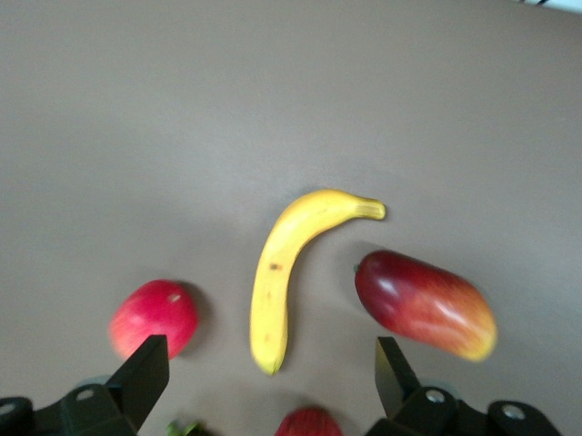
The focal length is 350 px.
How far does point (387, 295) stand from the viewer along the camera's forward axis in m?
0.28

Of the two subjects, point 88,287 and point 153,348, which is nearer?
point 153,348

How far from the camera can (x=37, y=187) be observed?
0.41 m

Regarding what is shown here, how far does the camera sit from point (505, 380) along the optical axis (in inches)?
12.21

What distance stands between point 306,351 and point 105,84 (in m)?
0.37

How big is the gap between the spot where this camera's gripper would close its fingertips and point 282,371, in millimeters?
208

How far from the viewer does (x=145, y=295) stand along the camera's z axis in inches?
12.71

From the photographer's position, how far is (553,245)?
30.2 centimetres

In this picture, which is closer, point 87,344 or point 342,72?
point 342,72

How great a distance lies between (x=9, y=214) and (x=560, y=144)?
1.932ft

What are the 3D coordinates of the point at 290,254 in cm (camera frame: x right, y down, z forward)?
(-0.3, 2.9, 31.5)

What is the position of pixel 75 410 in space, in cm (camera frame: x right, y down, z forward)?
(-6.1, 5.3, 9.7)

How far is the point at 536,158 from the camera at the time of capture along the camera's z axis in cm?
30.4

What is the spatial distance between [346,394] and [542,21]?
38.1 centimetres

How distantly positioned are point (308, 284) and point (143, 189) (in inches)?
8.17

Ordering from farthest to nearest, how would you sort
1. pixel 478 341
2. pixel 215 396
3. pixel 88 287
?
pixel 88 287, pixel 215 396, pixel 478 341

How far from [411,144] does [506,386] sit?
23.3 cm

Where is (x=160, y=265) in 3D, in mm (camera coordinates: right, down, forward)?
(-144, 47, 380)

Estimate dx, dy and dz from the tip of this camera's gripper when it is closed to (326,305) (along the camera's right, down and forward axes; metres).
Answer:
(0.042, 0.019, 0.179)

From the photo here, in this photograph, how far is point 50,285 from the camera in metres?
0.41

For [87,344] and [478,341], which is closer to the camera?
[478,341]

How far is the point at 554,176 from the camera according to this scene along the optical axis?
0.30m

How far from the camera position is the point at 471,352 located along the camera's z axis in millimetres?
278

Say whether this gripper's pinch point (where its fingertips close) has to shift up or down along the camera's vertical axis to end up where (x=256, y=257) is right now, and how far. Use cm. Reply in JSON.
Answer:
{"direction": "up", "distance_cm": 2.6}

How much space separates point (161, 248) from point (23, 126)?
0.23 m

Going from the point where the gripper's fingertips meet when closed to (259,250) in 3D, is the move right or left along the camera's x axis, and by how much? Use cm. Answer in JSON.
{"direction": "left", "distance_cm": 2.4}

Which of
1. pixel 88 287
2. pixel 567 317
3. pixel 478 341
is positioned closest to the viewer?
pixel 478 341
